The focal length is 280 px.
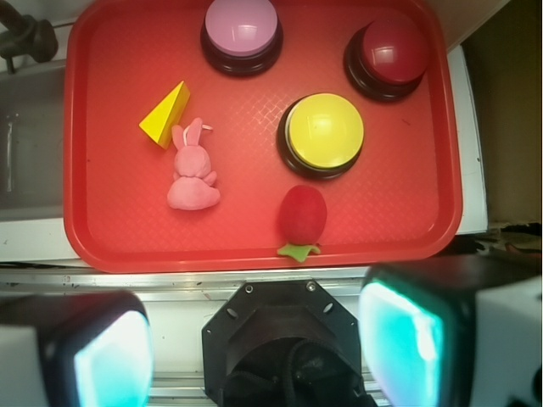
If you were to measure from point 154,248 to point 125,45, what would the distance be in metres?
0.222

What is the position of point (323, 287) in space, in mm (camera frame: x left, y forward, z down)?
(-66, 279, 79)

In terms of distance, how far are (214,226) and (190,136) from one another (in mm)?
91

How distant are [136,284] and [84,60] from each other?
0.806 ft

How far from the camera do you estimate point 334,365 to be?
203 mm

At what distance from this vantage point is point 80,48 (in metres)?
0.281

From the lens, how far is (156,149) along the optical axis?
0.287 m

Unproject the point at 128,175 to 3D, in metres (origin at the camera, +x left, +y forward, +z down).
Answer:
(0.133, 0.285, -0.033)

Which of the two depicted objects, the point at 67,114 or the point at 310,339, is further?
the point at 67,114

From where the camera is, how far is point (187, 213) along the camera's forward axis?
28.5cm

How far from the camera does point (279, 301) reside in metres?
0.263

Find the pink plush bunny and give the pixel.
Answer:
[193, 172]

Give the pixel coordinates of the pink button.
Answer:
(242, 33)

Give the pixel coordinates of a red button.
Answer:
(394,55)

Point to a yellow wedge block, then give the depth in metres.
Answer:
[165, 114], 0.260 metres

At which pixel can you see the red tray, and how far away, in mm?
[111, 229], 283 mm

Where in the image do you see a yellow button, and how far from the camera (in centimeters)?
[322,133], 25.8 centimeters

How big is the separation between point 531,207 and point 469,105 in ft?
0.424

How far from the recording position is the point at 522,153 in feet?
0.854

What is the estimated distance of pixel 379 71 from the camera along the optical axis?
0.266 meters

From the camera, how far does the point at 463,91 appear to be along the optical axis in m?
0.300

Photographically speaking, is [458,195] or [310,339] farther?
[458,195]
